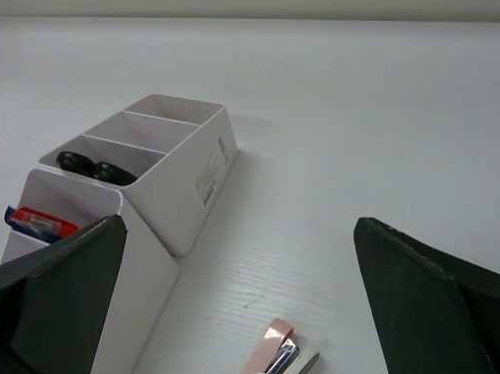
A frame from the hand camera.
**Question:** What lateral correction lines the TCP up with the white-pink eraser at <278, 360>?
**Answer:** I'd say 3.1 cm right.

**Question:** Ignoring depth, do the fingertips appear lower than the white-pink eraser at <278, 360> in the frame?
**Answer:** No.

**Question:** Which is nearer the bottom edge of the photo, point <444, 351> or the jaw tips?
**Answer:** Point <444, 351> is nearer the bottom of the photo than the jaw tips.

